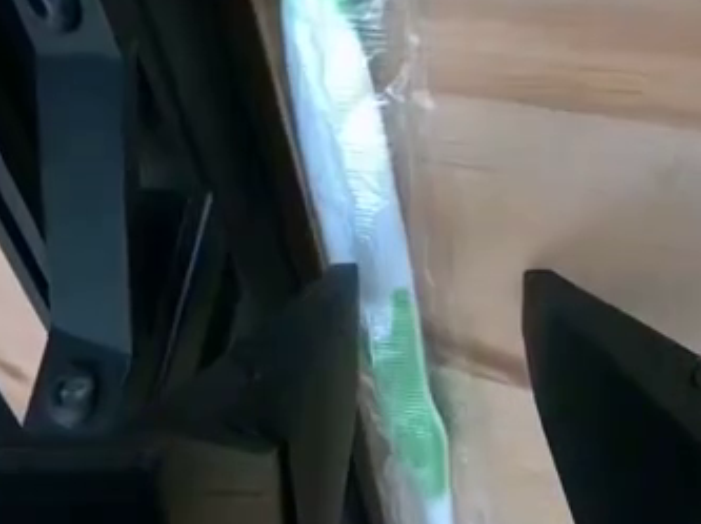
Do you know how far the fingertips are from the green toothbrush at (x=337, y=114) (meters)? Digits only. 0.034
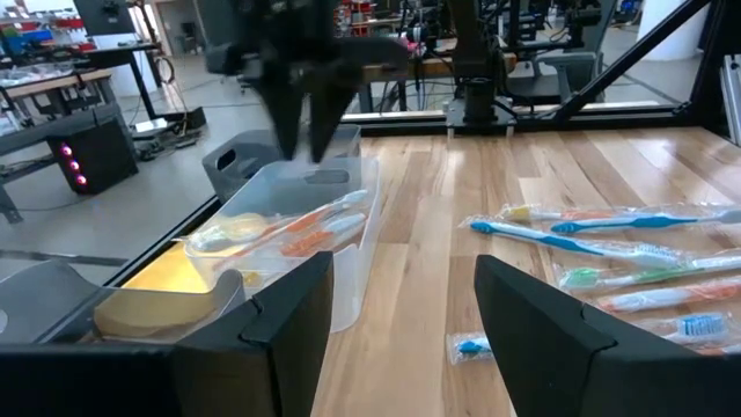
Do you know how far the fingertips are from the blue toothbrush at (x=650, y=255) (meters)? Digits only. 0.318
